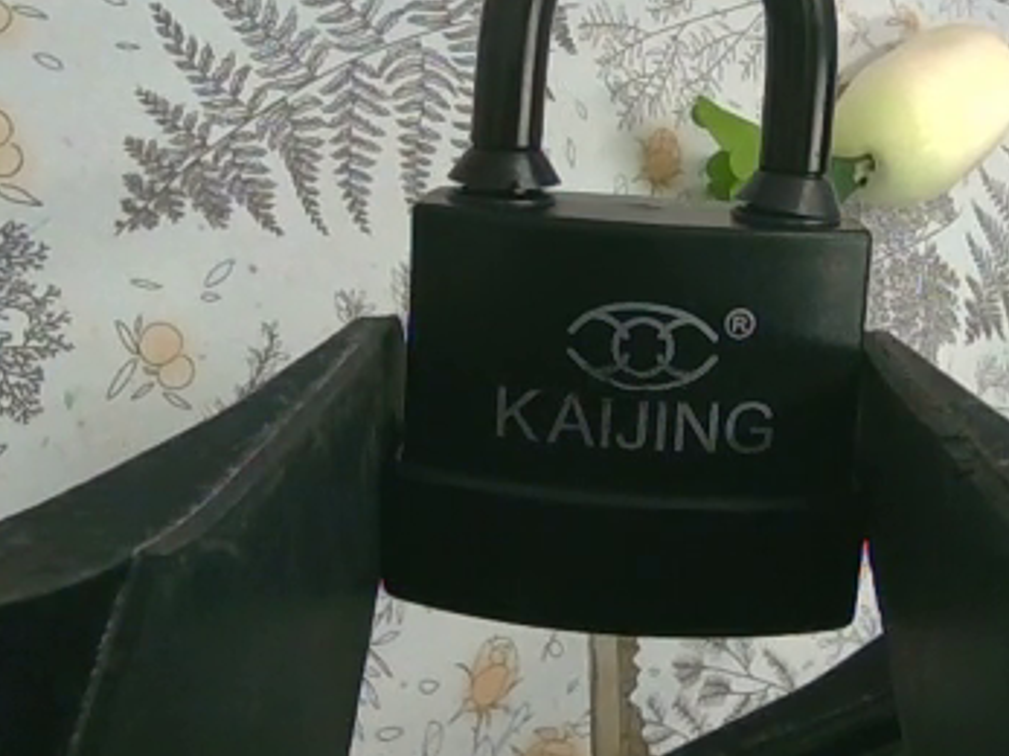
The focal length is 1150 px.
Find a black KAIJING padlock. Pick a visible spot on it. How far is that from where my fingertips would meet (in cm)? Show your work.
Where the fingertips would meet: pixel (627, 355), depth ≈ 14.9 cm
Black KAIJING padlock: pixel (623, 460), depth ≈ 12.7 cm
Ahead = object depth - fingertip depth = 12.7 - 14.9 = -2.2 cm
Right of the fingertips ≈ 0.0 cm
Down from the fingertips ≈ 0.9 cm
Straight-line distance = sqrt(ahead^2 + right^2 + down^2) = sqrt((-2.2)^2 + 0.0^2 + 0.9^2) = 2.4 cm
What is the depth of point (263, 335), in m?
0.279
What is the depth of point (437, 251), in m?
0.127
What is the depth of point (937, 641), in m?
0.108
